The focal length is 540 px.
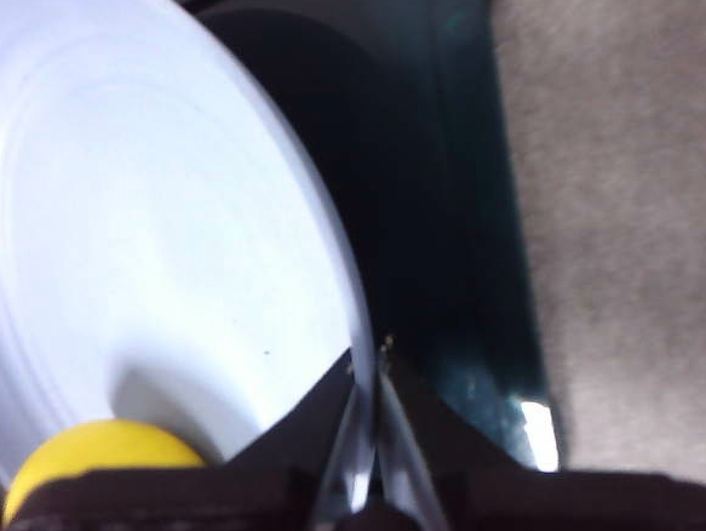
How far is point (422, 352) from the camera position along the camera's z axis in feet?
0.465

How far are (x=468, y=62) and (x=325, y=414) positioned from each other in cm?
8.0

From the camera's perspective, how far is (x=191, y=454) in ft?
0.591

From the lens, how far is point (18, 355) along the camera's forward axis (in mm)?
224

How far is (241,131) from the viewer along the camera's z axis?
140mm

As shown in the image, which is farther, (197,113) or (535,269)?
(197,113)

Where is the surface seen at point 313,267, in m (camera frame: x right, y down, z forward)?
(-0.010, 0.000, 0.142)

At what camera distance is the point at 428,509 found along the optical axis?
0.079 m

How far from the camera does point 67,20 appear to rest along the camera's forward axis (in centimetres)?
15.4

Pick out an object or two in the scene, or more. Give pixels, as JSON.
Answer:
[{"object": "lemon", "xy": [95, 463]}]

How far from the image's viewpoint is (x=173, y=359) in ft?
0.611

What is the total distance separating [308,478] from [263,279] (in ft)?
0.294

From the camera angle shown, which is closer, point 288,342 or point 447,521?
point 447,521

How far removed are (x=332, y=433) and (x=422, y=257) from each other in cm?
5.7

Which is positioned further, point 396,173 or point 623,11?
point 396,173

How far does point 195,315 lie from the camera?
0.176m

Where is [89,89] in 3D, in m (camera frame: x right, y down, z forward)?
(-0.079, -0.053, 0.166)

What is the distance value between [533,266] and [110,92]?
0.129 meters
